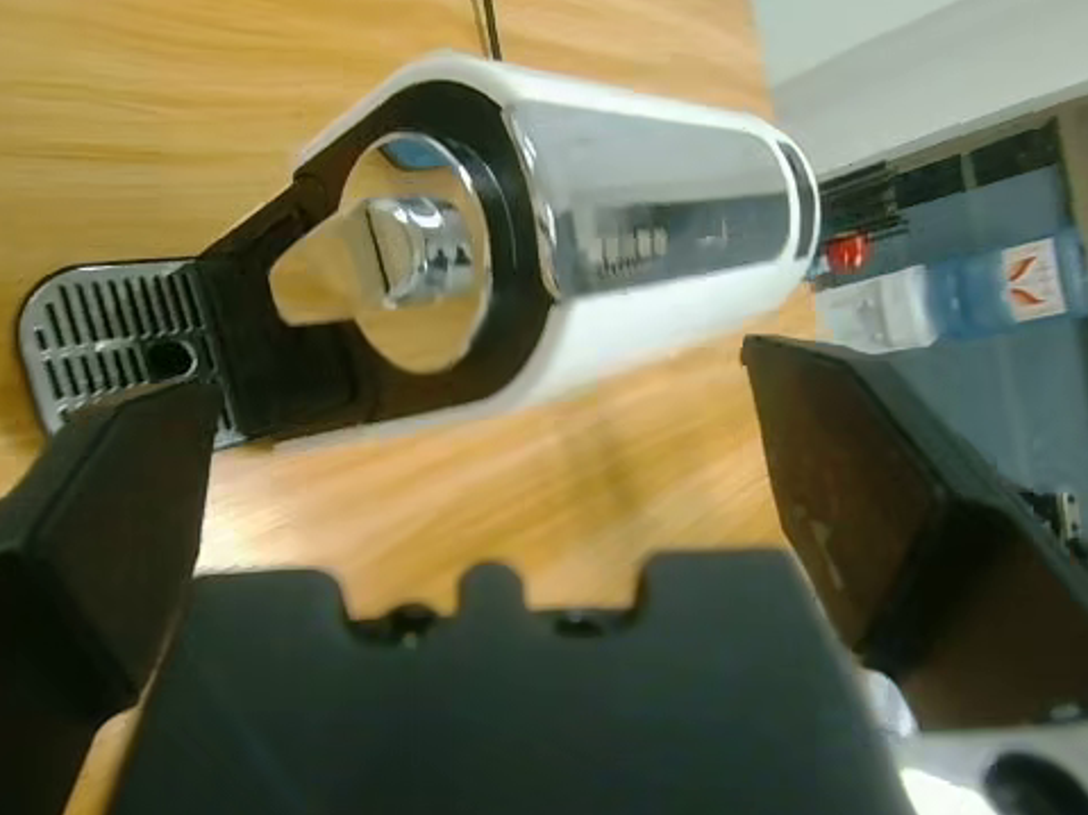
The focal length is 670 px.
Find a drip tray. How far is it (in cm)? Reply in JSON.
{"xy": [112, 332], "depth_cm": 26.7}
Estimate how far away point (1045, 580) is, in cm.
6.5
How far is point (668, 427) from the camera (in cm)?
62.4
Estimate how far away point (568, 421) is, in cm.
51.7
